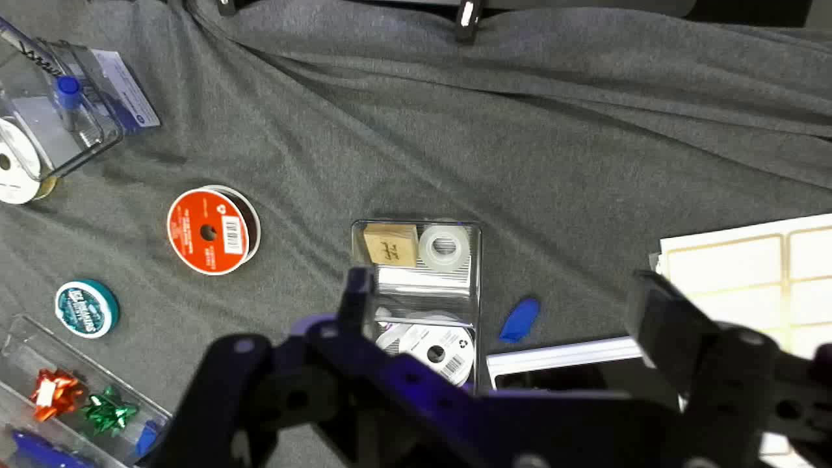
- the white tape roll near column 443, row 262 depth from viewpoint: 20.1 inches
- the white tape roll near column 443, row 262_width: 2.1 inches
